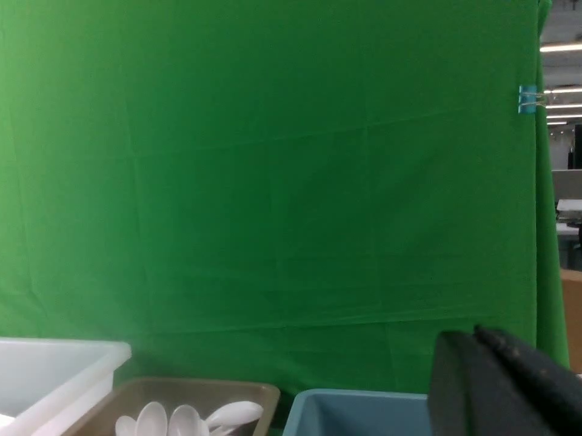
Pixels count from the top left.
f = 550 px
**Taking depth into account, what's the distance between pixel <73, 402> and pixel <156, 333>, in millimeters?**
I'd say 147 millimeters.

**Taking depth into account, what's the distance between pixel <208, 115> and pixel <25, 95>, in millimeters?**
I'd say 251 millimeters.

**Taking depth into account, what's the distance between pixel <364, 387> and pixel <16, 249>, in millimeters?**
I'd say 510 millimeters.

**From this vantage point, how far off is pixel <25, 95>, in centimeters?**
I'd estimate 71.7 centimeters.

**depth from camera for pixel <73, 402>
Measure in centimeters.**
I'd estimate 62.5 centimeters.

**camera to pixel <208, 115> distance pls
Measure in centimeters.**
Looks like 68.4 centimeters.

